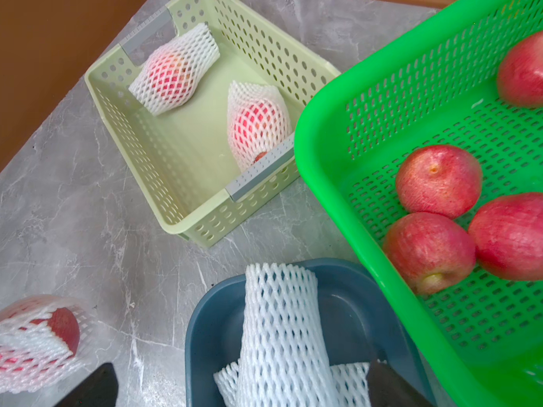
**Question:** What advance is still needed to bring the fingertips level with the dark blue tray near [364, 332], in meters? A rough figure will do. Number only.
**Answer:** 0.11

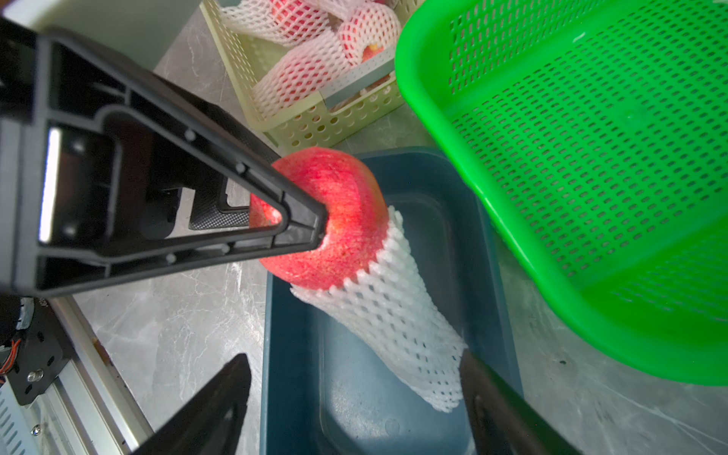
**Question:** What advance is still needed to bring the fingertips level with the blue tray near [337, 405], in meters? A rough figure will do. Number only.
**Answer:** 0.07

